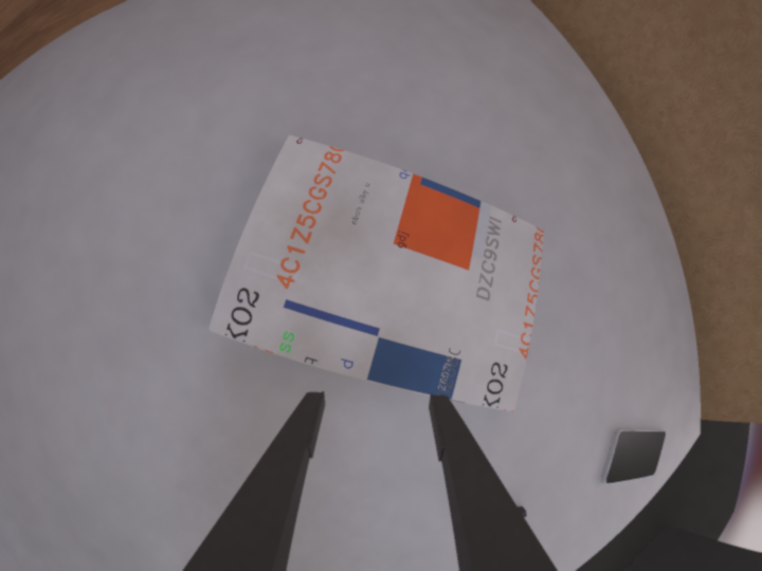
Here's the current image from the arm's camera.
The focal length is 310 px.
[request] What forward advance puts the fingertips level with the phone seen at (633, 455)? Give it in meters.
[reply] 0.082 m
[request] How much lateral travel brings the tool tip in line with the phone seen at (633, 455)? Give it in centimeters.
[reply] 30.9 cm to the right
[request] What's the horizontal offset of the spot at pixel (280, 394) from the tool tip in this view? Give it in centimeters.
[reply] 7.0 cm to the left
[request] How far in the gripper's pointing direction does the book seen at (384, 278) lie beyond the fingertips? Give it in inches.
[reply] 4.5 in
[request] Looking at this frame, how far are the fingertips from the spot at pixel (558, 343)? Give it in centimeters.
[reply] 22.3 cm
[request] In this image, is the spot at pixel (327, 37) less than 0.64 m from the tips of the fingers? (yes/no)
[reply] Yes
